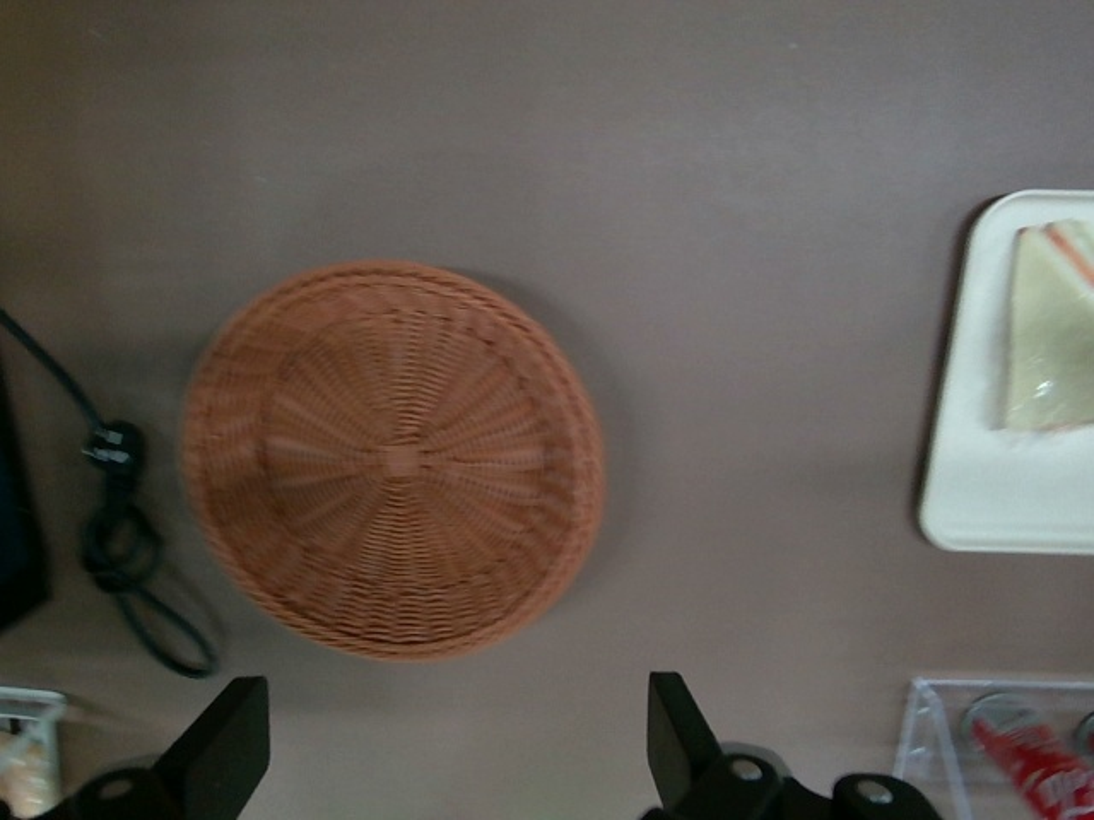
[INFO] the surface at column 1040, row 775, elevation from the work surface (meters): 0.067
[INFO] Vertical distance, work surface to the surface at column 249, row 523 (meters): 0.035
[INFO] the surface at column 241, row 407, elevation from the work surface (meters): 0.030
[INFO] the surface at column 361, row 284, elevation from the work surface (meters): 0.053
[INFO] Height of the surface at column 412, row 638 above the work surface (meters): 0.046
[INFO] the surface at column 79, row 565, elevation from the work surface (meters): 0.000
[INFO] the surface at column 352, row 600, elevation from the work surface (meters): 0.028
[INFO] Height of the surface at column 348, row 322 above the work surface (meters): 0.018
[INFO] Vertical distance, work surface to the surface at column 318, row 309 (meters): 0.036
